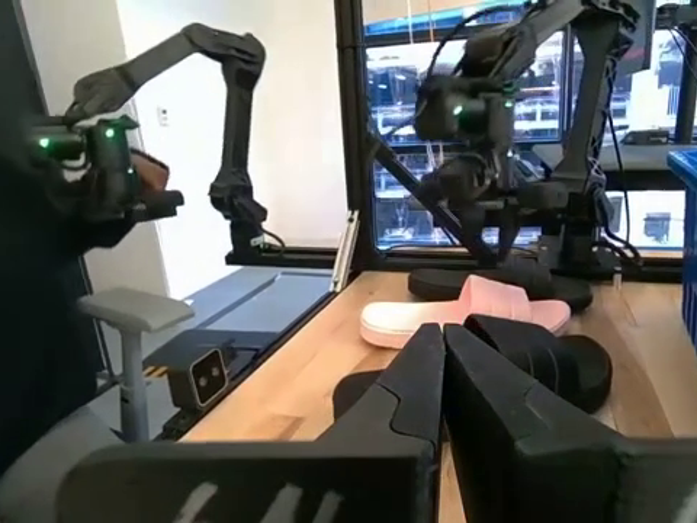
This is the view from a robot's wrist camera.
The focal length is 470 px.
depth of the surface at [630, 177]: 951 millimetres
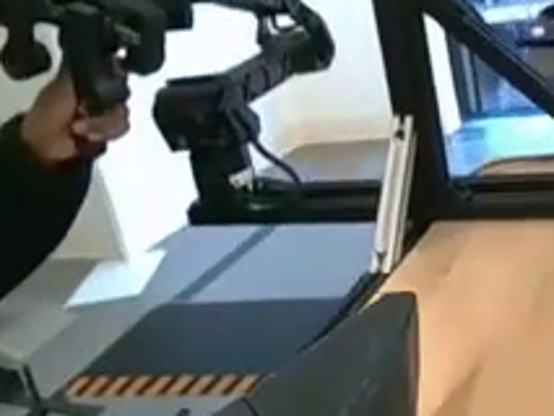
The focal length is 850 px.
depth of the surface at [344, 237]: 849 millimetres
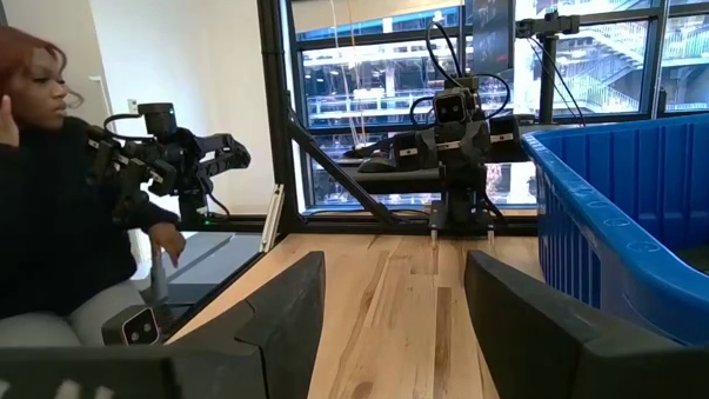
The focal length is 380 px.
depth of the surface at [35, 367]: 35 millimetres
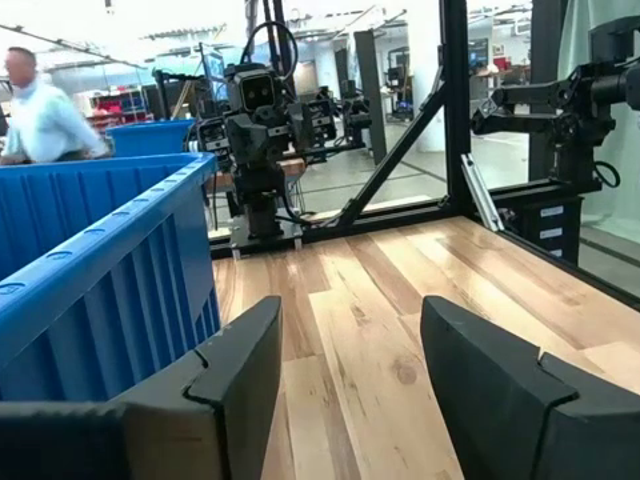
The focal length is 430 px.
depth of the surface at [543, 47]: 2614 millimetres
